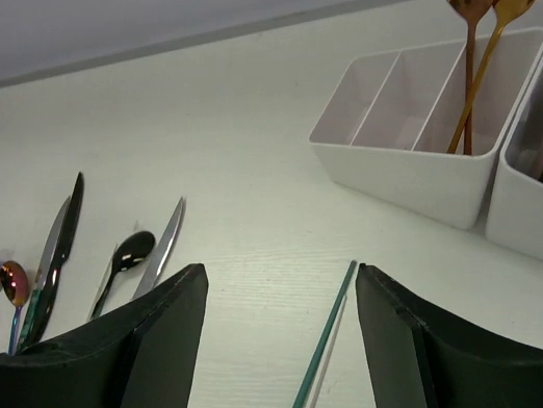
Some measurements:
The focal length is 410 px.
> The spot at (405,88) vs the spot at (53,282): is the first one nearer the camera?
Yes.
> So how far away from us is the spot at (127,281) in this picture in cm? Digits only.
44.1
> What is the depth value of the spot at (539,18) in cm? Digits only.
38.9
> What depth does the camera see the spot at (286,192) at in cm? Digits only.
41.4
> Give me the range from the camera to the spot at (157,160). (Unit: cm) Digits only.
49.4
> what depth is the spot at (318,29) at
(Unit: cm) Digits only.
48.3
